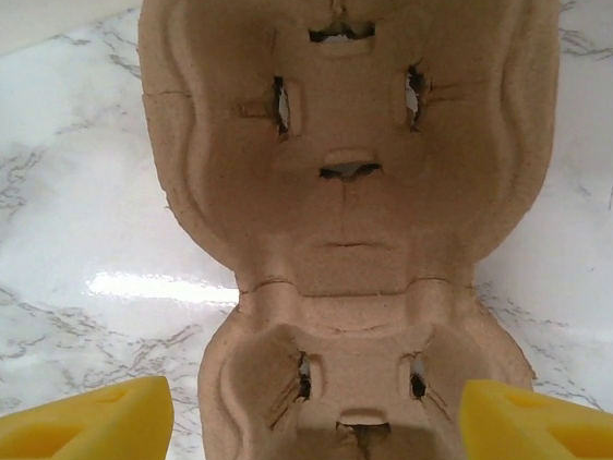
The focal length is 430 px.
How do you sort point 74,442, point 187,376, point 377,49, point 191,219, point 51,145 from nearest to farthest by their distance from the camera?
point 74,442, point 191,219, point 377,49, point 51,145, point 187,376

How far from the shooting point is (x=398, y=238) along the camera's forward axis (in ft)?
0.401

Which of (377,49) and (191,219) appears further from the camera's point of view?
(377,49)

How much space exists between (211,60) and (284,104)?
1.65 inches

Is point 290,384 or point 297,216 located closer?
point 297,216

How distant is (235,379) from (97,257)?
0.325 ft

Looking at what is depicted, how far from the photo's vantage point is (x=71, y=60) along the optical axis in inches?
6.89

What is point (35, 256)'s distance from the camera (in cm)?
19.9

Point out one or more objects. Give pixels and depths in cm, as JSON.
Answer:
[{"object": "carrier", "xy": [347, 186], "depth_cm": 14.4}]

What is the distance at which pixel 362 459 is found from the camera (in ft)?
0.558

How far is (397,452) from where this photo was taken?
0.550 ft

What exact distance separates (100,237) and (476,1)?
0.171m

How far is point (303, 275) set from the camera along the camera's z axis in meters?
0.127

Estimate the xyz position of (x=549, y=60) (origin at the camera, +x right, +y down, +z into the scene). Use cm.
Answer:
(5.9, -4.1, 10.3)

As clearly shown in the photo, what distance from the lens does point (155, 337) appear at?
20.4 cm

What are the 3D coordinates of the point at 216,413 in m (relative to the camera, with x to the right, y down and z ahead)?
(-0.030, 0.061, 0.141)

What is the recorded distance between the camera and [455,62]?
0.122 meters

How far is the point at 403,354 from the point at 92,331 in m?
0.147
